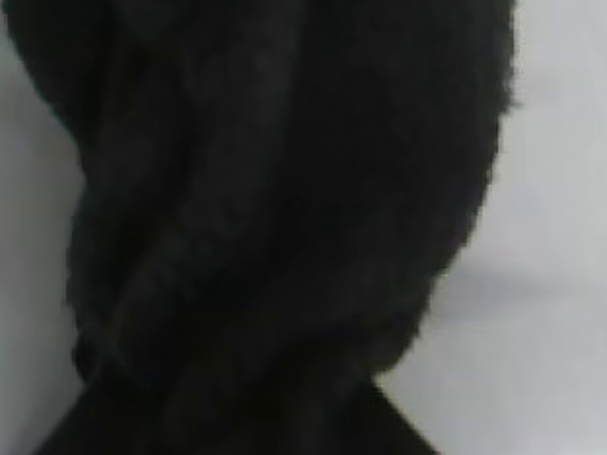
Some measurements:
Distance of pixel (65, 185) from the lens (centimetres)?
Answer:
about 13.1 centimetres
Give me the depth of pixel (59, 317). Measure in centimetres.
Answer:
about 13.5 centimetres
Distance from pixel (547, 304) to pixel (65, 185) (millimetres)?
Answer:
about 65 millimetres
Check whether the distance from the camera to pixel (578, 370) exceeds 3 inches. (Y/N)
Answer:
Y
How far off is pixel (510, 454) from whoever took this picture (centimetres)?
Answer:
about 14.0 centimetres
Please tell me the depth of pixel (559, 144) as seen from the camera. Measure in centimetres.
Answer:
about 13.1 centimetres
